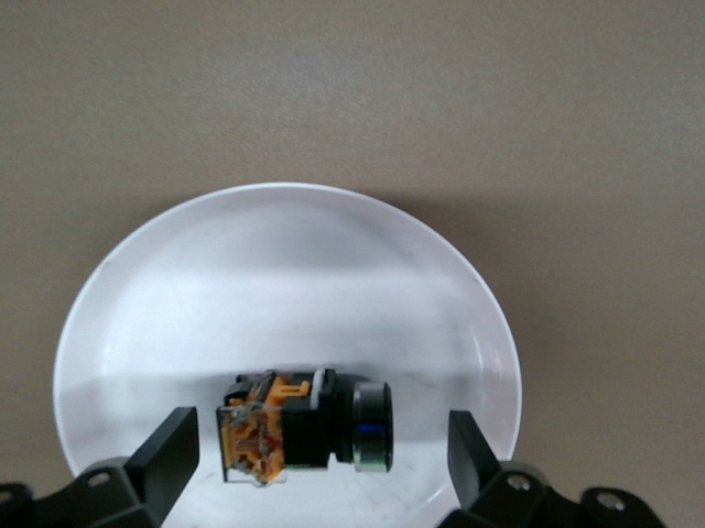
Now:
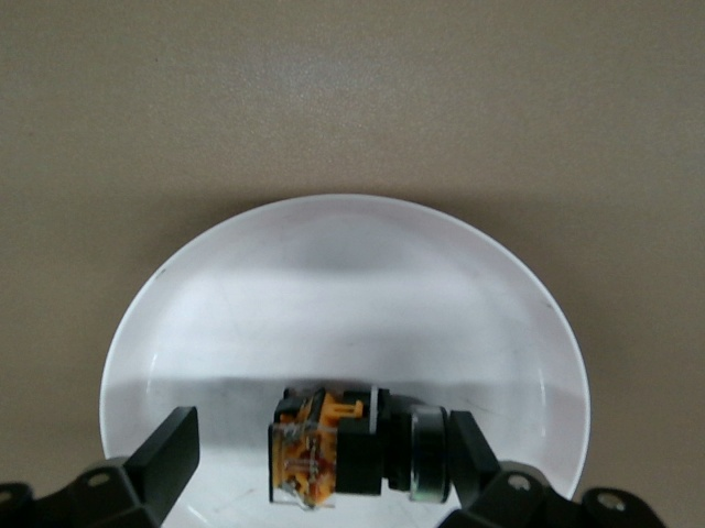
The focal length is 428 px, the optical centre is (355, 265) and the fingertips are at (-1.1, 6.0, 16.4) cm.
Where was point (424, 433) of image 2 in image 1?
[365, 407]
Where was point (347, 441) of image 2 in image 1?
[292, 418]
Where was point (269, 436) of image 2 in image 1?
[217, 418]
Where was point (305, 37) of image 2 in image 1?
[234, 37]
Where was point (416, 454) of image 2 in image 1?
[358, 427]
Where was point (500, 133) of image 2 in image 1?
[426, 121]
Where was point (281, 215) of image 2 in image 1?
[220, 205]
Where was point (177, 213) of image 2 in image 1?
[123, 210]
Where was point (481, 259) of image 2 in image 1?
[413, 241]
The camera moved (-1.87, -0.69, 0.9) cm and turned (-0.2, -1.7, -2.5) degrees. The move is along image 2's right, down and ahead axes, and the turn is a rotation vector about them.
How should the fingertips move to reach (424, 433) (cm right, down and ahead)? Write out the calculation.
Same point in image 1: (365, 407)
Lens distortion: small
With the camera's turn undone = (365, 407) rotated by (0.2, 1.7, 2.5) degrees = (372, 406)
Shift in x = 372 − 424 = -52 px
Pixels from centre = 372 − 355 = 17 px
Depth = (focal length × move right − pixels from centre × move ahead) / shift = (428 × (-1.87) − 17 × 0.9) / (-52) = (-800.36 − 15.3) / (-52) = -815.66 / (-52) = 15.7 cm
Right of the camera = (x − centre x) × depth / focal length = (424 − 355) × 15.7 / 428 = 2.5 cm
Down from the camera = (y − centre y) × depth / focal length = (433 − 265) × 15.7 / 428 = 6.2 cm
Offset = (right, down, depth) − fingertips = (2.5, 6.2, 15.7) − (-1.1, 6.0, 16.4) = (3.6, 0.2, -0.7) cm
Is that point where the fingertips would close? maybe
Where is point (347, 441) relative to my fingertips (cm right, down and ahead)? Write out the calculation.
Same point in image 1: (292, 418)
Lens distortion: small
With the camera's turn undone = (292, 418) rotated by (0.2, 1.7, 2.5) degrees = (298, 413)
Shift in x = 298 − 347 = -49 px
Pixels from centre = 298 − 355 = -57 px
Depth = (focal length × move right − pixels from centre × move ahead) / shift = (428 × (-1.87) − (-57) × 0.9) / (-49) = (-800.36 − (-51.3)) / (-49) = -749.06 / (-49) = 15.3 cm
Right of the camera = (x − centre x) × depth / focal length = (347 − 355) × 15.3 / 428 = -0.3 cm
Down from the camera = (y − centre y) × depth / focal length = (441 − 265) × 15.3 / 428 = 6.3 cm
Offset = (right, down, depth) − fingertips = (-0.3, 6.3, 15.3) − (-1.1, 6.0, 16.4) = (0.8, 0.3, -1.1) cm
Is that point where the fingertips would close? yes
